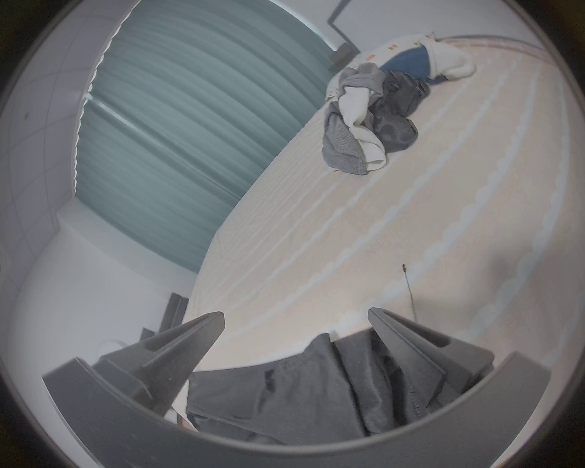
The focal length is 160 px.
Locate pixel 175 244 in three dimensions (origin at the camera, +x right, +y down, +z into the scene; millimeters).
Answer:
(-1652, 146, 1929)

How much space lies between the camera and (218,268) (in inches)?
28.23

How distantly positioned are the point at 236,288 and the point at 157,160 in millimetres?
1733

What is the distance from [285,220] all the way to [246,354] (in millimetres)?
320

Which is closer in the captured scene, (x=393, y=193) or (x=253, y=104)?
(x=393, y=193)

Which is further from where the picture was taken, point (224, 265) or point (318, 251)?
point (224, 265)

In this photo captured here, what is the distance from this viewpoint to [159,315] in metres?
1.619

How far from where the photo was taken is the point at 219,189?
1.543 m

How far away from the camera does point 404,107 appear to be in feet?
0.746

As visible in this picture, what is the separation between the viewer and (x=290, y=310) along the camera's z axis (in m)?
0.237

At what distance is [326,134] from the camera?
32.5 cm

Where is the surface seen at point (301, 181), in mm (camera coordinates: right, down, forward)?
(29, -161, 466)

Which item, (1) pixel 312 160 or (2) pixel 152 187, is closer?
(1) pixel 312 160

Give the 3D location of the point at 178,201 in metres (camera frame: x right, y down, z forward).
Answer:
(-1.314, -0.380, 1.554)

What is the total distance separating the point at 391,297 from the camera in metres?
0.138

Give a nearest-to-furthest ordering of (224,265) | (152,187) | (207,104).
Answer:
(224,265), (207,104), (152,187)

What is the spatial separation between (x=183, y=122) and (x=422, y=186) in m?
1.737

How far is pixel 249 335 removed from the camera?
0.915 ft

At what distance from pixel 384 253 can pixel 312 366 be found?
6.19 inches

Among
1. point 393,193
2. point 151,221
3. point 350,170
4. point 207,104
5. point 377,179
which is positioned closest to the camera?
point 393,193

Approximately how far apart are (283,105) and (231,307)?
148.6 cm

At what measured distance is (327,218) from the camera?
0.927 ft

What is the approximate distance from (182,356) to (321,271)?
203 mm
